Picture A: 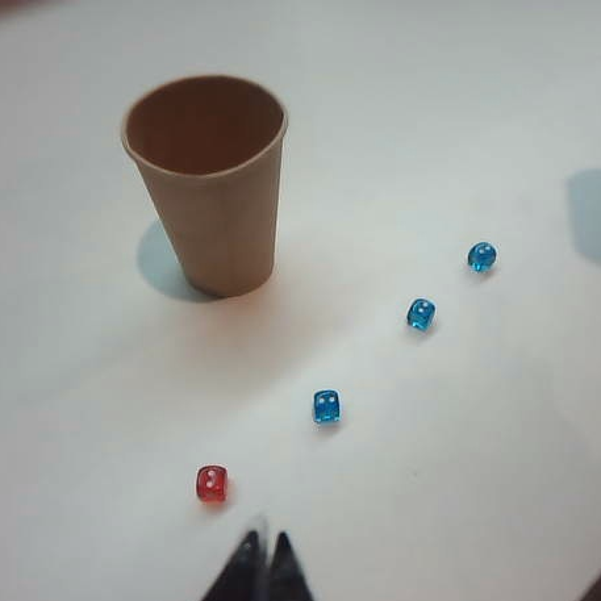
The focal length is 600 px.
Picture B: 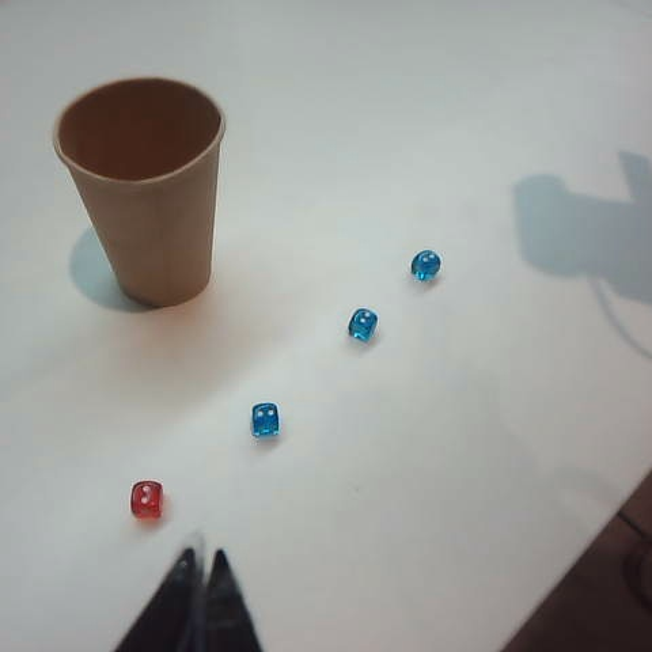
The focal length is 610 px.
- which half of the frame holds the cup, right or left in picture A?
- Left
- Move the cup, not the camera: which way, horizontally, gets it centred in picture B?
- Right
